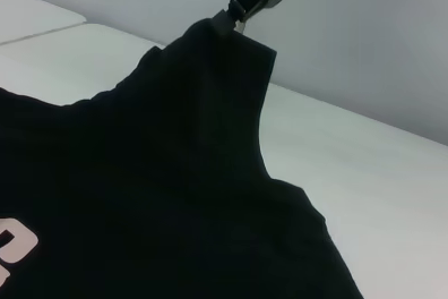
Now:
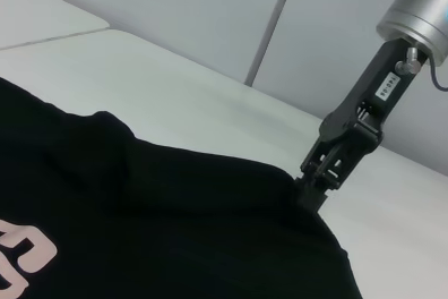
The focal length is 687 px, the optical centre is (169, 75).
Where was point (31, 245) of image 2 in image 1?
[11, 236]
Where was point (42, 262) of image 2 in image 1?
[23, 252]
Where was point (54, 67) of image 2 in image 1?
[31, 64]
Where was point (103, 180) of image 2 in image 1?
[83, 169]
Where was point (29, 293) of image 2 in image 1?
[11, 282]
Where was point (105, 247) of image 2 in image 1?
[87, 233]
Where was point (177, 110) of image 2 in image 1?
hidden
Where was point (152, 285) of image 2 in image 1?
[135, 266]
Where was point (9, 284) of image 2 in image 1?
out of view
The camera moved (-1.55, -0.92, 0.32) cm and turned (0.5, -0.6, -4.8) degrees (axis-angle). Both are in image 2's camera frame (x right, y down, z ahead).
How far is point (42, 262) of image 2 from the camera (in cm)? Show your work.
In image 1: (23, 252)
Lens distortion: small
Corrected for the turn = (23, 252) rotated by (-0.5, 0.6, 4.8) degrees = (16, 245)
Parallax in x = 16 - 42 = -26 px
Pixels from centre = 16 - 169 = -153 px
Depth = (focal length * move right - pixels from centre * move ahead) / parallax = (687 * (-1.55) - (-153) * 0.32) / (-26) = (-1064.85 - (-48.96)) / (-26) = -1015.89 / (-26) = 39.1 cm
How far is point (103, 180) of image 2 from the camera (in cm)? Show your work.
In image 1: (83, 169)
Lens distortion: small
Corrected for the turn = (83, 169) rotated by (-0.5, 0.6, 4.8) degrees = (82, 168)
Parallax in x = 82 - 103 = -21 px
Pixels from centre = 82 - 169 = -87 px
Depth = (focal length * move right - pixels from centre * move ahead) / parallax = (687 * (-1.55) - (-87) * 0.32) / (-21) = (-1064.85 - (-27.84)) / (-21) = -1037.01 / (-21) = 49.4 cm
